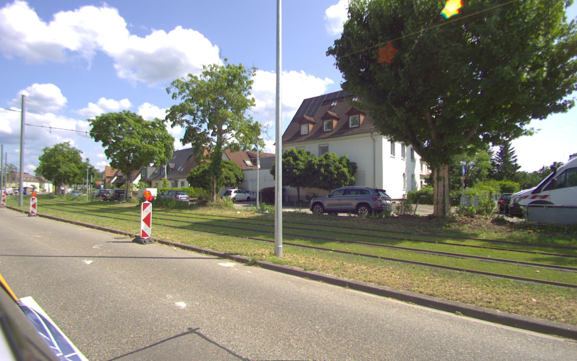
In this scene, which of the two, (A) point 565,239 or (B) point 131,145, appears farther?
(B) point 131,145

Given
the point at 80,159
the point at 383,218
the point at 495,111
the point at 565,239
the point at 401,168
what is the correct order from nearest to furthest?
the point at 565,239 < the point at 495,111 < the point at 383,218 < the point at 401,168 < the point at 80,159

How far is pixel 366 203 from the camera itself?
15176mm

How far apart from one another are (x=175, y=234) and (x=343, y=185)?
52.6 feet

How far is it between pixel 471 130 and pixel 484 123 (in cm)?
92

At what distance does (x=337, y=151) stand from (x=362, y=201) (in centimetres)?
1443

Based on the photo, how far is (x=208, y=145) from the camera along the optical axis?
26.7 meters

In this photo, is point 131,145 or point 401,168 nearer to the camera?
point 401,168

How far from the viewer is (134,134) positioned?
3403 centimetres

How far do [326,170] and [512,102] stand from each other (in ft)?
53.3

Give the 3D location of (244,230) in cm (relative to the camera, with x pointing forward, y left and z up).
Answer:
(1405, 186, -232)

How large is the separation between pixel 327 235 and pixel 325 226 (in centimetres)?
273

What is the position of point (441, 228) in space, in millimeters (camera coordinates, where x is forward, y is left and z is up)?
(12218, -6437, -1930)

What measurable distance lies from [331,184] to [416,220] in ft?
37.8

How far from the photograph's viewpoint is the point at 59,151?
59118 millimetres

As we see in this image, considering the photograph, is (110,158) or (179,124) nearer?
(179,124)

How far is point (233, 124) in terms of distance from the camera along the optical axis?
22967 mm

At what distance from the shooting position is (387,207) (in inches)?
596

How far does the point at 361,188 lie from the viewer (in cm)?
2750

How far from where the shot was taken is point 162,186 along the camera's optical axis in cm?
4905

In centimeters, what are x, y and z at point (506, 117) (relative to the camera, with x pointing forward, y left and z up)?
(1136, -843, 229)

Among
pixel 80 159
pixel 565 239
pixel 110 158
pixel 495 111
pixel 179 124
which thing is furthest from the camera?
pixel 80 159

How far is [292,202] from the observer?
32.6 meters
